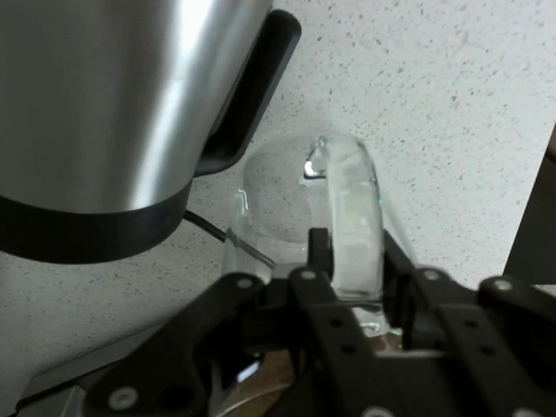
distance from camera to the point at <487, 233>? Approximately 35.6 cm.
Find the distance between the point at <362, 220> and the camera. Estimated at 16.2 cm.
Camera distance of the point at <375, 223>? It's about 16.2 cm away.
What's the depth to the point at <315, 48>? 27.9 cm.
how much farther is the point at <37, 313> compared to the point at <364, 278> Something like 24.2 cm.
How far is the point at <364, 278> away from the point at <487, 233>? Roughly 24.8 cm in a straight line.
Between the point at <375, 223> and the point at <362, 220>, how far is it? ~0.5 cm
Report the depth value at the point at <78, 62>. Depth: 15.5 cm.
